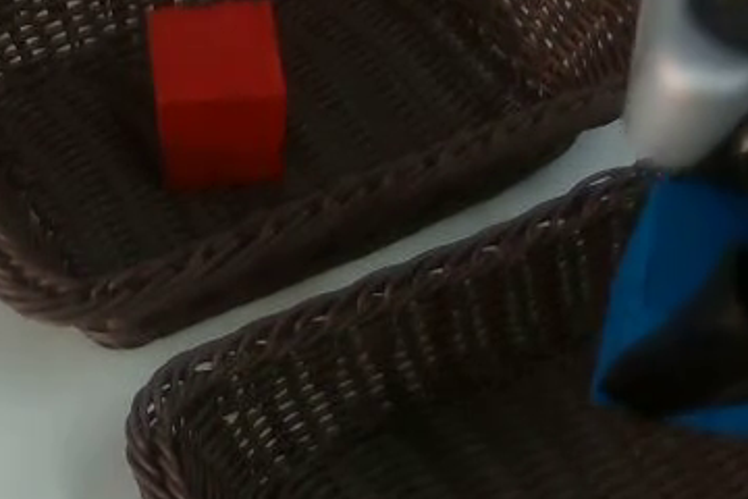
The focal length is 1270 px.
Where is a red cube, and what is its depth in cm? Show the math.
Pixel: (219, 94)
Edges: (211, 4), (229, 182)
Size in the image = sqrt((229 - 211)**2 + (182 - 4)**2) = 179 px
True size ~ 6.8 cm
Distance = focal length * true size / size in the image = 1270 * 6.8 / 179 = 48.2 cm
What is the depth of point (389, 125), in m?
0.545
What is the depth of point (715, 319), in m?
0.324
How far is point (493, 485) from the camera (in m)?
0.463
